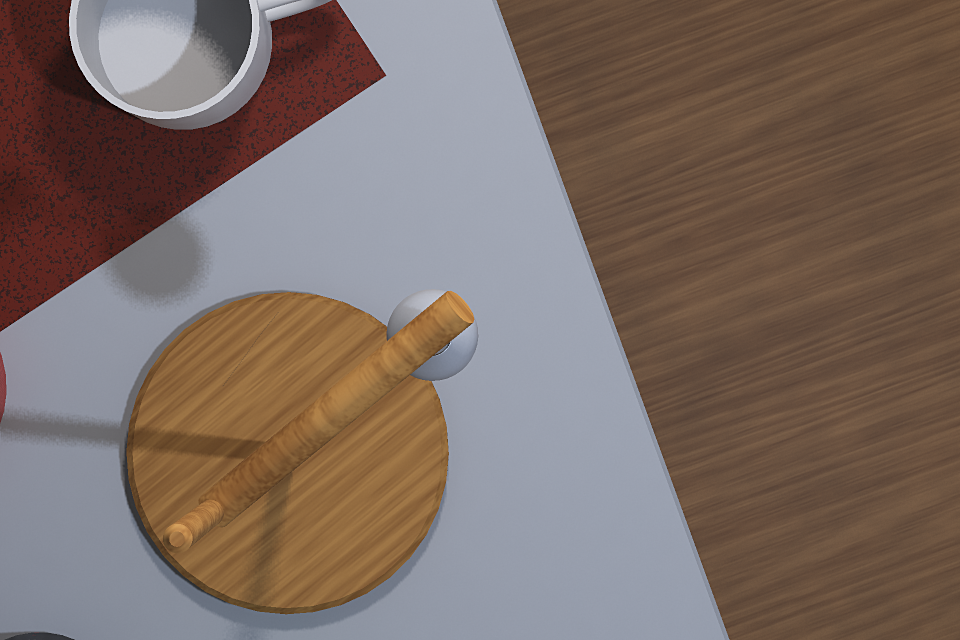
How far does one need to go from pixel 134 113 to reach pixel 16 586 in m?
0.23

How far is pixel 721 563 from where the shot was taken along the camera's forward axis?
2.02m

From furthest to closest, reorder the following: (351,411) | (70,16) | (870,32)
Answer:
(870,32), (70,16), (351,411)

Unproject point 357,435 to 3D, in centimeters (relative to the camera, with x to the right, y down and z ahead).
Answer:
(-5.4, 5.1, 138.3)

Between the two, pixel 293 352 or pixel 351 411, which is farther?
pixel 293 352

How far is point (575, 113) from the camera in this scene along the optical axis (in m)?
2.02

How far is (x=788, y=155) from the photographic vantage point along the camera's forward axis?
2017 millimetres

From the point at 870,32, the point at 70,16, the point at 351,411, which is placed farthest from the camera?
the point at 870,32

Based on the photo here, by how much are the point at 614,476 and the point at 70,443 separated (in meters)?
0.24

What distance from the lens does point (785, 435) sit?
201.8cm

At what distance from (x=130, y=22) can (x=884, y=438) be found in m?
0.78

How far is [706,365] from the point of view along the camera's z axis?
79.42 inches

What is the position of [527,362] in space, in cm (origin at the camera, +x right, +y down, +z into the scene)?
(2.1, 1.9, 139.7)

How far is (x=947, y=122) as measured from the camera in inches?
79.39

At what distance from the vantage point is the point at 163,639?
139.8 centimetres

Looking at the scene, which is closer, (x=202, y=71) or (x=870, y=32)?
(x=202, y=71)

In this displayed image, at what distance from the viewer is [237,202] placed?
54.99 inches

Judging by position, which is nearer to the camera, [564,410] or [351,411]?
[351,411]

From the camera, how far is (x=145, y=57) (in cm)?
139.2

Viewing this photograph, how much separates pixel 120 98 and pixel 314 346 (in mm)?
137

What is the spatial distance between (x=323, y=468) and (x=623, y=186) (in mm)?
671

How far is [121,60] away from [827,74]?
733 millimetres

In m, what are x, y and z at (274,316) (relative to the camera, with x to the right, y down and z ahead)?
(-0.090, -0.002, 1.383)
